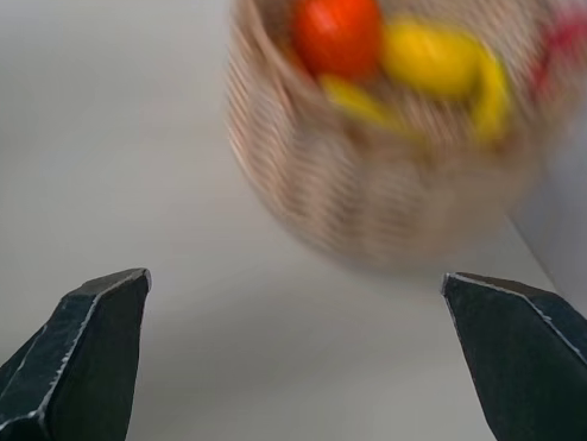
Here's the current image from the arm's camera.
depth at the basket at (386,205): 23.4 cm
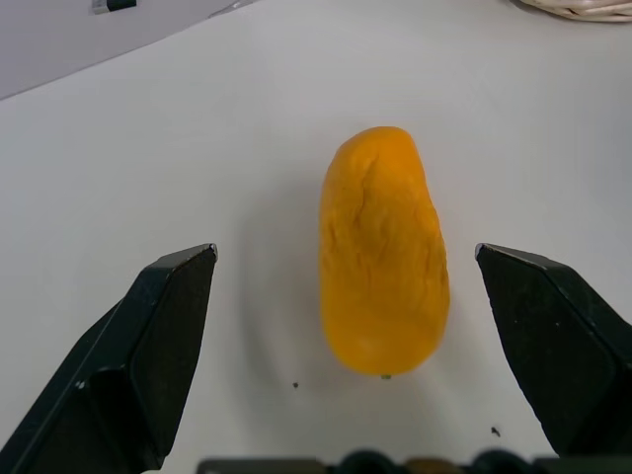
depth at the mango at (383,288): 13.2 cm
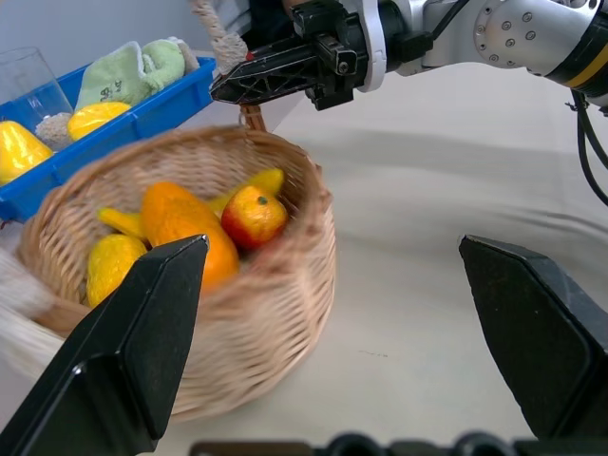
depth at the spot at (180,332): 8.1 cm
